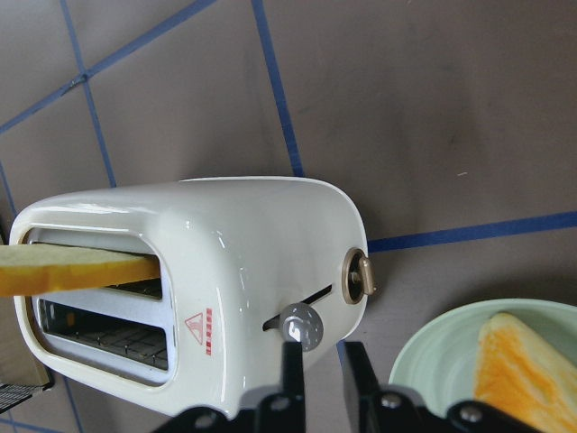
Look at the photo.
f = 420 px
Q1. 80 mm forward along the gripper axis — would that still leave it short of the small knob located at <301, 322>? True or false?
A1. false

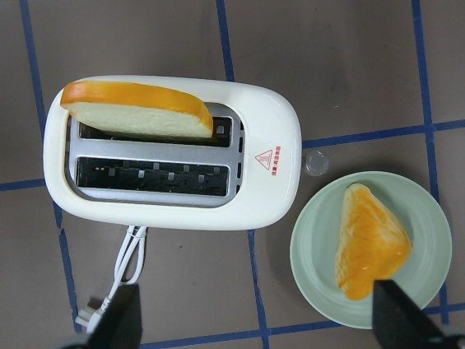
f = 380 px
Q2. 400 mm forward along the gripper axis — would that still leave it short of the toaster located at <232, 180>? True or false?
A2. false

